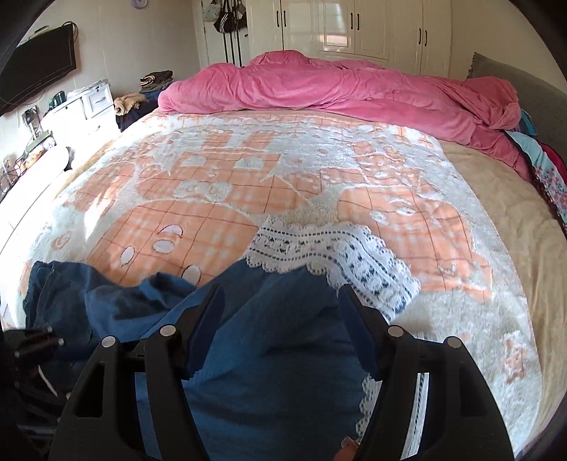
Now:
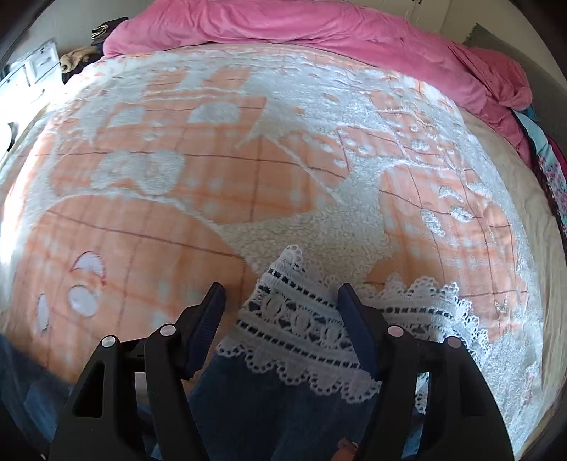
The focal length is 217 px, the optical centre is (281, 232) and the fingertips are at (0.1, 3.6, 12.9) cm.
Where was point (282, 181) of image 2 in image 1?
[282, 196]
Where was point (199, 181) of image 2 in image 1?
[240, 196]
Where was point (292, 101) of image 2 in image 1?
[296, 156]
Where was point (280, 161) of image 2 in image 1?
[282, 187]
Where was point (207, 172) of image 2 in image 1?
[244, 192]
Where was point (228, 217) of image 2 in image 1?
[253, 211]
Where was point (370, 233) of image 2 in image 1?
[327, 218]
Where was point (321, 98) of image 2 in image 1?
[315, 152]
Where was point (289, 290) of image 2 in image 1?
[270, 233]
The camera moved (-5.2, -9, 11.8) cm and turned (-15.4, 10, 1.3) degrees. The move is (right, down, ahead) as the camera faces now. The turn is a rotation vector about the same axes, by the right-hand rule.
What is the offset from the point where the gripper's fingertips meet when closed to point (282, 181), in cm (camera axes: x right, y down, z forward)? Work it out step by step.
Same point in image 1: (282, 196)
Lens distortion: small
Without the rotation = (282, 196) rotated by (15.4, -10, -1.3) degrees = (240, 131)
Parallax in y = 131 - 181 = -50 px
Pixels from centre = 131 - 232 = -101 px
Depth = (focal length * move down - pixels from centre * move ahead) / parallax = (217 * (-9) - (-101) * 11.8) / (-50) = (-1953 - (-1191.8)) / (-50) = -761.2 / (-50) = 15.2 cm
Right of the camera = (x - centre x) * depth / focal length = (282 - 281) * 15.2 / 217 = 0.1 cm
Down from the camera = (y - centre y) * depth / focal length = (181 - 232) * 15.2 / 217 = -3.6 cm
From the fingertips = (right, down, depth) - fingertips = (0.1, -3.6, 15.2) - (0.1, 3.6, 12.9) = (0.0, -7.2, 2.3) cm
Between the fingers? no
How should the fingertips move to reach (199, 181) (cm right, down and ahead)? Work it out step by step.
Same point in image 1: (240, 196)
Lens distortion: small
Without the rotation = (240, 196) rotated by (15.4, -10, -1.3) degrees = (191, 129)
Parallax in y = 129 - 181 = -52 px
Pixels from centre = 129 - 232 = -103 px
Depth = (focal length * move down - pixels from centre * move ahead) / parallax = (217 * (-9) - (-103) * 11.8) / (-52) = (-1953 - (-1215.4)) / (-52) = -737.6 / (-52) = 14.2 cm
Right of the camera ≈ -5.8 cm
Down from the camera ≈ -3.7 cm
From the fingertips = (right, down, depth) - fingertips = (-5.8, -3.7, 14.2) - (0.1, 3.6, 12.9) = (-5.9, -7.3, 1.3) cm
Between the fingers? no
